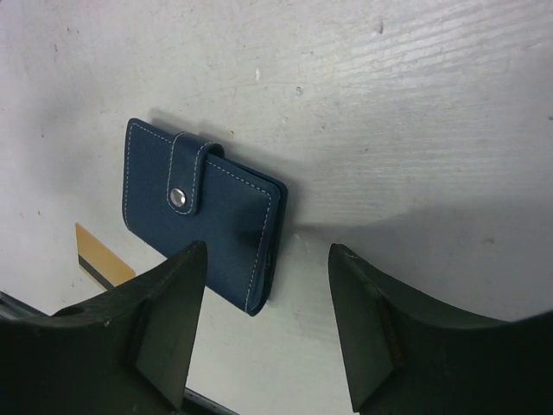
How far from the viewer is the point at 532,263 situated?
10.8 centimetres

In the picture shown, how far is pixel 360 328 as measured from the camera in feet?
0.318

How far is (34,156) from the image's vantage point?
30.7 centimetres

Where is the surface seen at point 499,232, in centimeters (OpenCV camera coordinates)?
(7.4, 0.8, 11.1)

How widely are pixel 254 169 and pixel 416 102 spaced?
7.7 centimetres

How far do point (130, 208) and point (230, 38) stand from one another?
0.382 ft

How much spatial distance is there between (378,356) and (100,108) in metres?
0.222

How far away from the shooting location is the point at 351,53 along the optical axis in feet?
0.397

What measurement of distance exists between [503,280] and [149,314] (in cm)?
11.3

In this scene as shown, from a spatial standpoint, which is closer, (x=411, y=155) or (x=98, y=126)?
(x=411, y=155)

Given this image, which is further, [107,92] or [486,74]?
[107,92]

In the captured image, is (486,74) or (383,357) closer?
(383,357)

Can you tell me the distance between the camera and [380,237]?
0.136 metres

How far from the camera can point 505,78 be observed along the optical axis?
98 millimetres

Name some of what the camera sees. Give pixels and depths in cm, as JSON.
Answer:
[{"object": "navy card holder", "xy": [204, 212], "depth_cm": 16.7}]

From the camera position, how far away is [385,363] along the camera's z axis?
0.252ft

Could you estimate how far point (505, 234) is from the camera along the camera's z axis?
11.0 cm

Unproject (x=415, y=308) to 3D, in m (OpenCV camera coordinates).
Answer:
(0.032, 0.023, 0.076)
